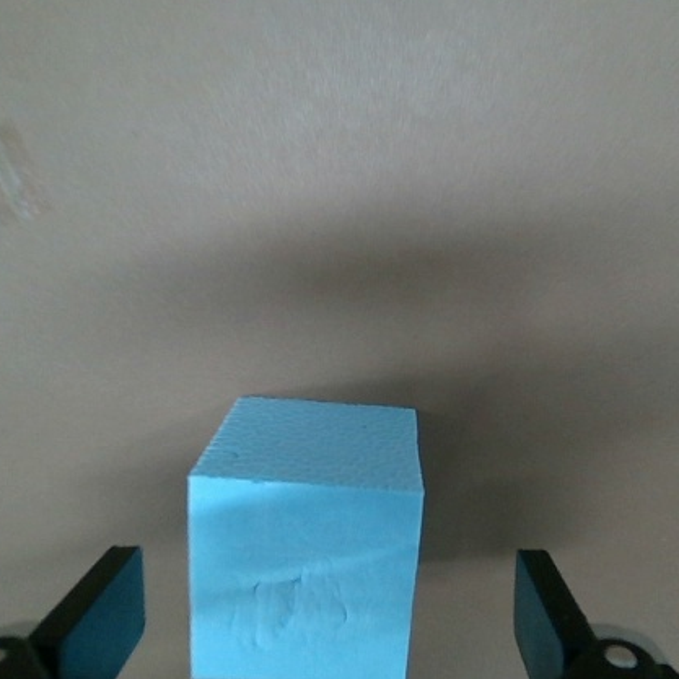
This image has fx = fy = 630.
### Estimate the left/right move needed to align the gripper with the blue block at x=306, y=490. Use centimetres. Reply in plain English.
About 0.5 cm to the left.

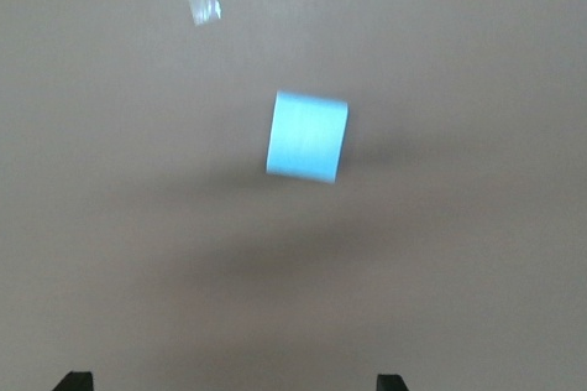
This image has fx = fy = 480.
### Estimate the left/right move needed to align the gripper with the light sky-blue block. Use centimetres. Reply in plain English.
About 4.5 cm to the right.

